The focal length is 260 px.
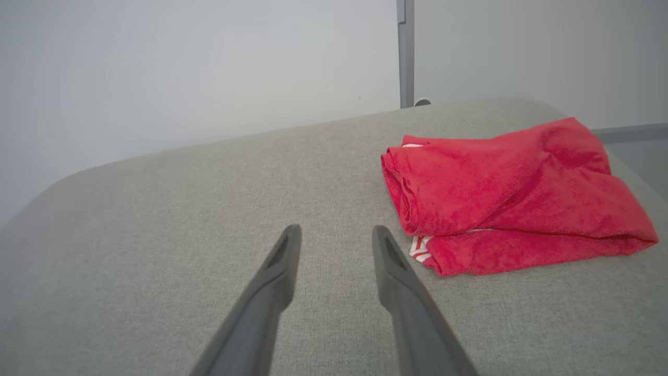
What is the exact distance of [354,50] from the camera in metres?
0.58

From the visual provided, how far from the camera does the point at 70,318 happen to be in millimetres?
274

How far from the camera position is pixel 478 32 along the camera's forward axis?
61.4 cm

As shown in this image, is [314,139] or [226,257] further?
[314,139]

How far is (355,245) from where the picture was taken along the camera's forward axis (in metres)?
0.26

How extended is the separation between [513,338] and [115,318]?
1.220 feet

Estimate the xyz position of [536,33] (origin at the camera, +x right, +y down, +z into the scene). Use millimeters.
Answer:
(498, -378, 603)

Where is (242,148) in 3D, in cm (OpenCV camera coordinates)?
(-15.9, -7.1, 45.6)

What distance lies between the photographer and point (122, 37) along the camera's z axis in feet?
1.89

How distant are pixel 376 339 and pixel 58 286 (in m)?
0.40

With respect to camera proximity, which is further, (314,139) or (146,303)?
(314,139)

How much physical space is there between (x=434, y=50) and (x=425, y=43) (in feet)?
0.10

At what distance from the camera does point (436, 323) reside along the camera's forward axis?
0.07 m

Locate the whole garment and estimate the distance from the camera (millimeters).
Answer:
(501, 194), 223 millimeters

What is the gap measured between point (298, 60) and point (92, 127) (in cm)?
65.5

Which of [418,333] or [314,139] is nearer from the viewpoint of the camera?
[418,333]

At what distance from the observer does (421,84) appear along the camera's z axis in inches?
27.82

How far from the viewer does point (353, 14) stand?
0.53 m
